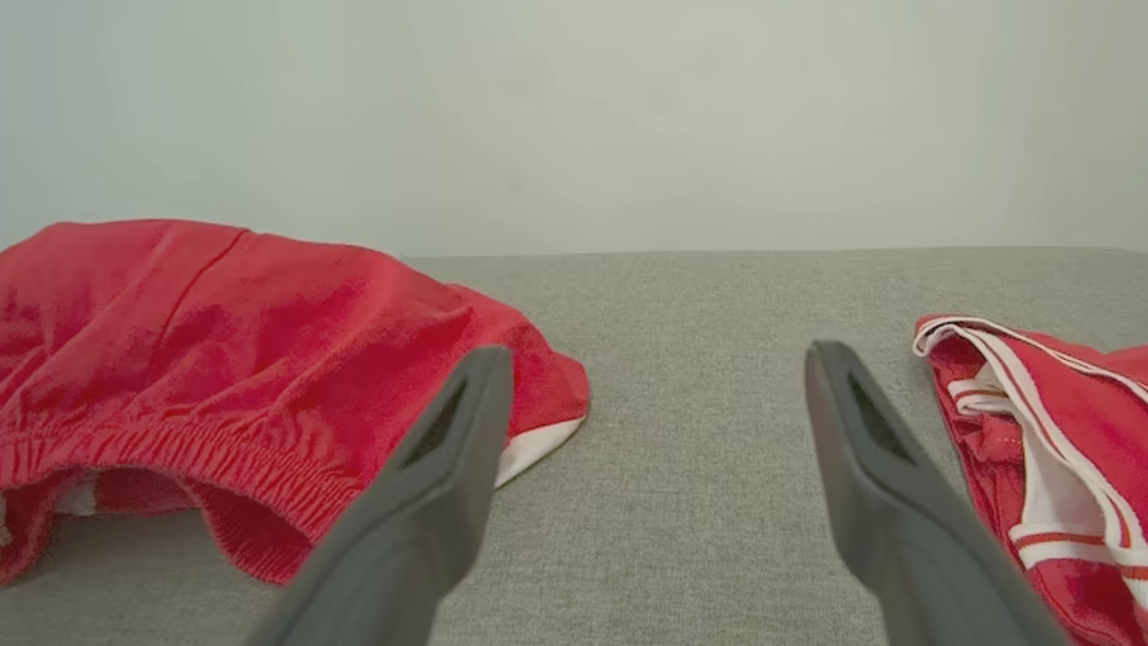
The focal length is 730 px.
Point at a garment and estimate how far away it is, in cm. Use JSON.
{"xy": [183, 366], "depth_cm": 23.7}
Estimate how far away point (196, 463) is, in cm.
21.9
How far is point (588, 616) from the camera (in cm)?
23.3
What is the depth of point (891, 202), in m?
0.651
